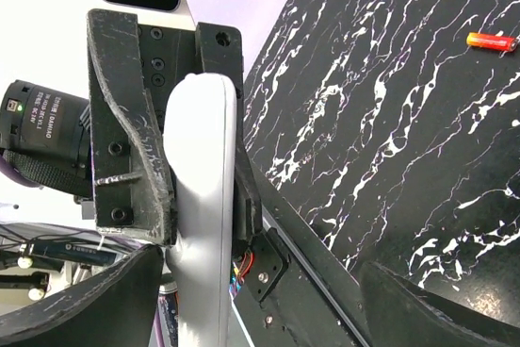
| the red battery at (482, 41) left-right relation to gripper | Right |
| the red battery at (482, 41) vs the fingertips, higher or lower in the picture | Higher |
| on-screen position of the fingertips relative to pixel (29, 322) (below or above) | Above |
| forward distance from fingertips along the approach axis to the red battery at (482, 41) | 250 millimetres |
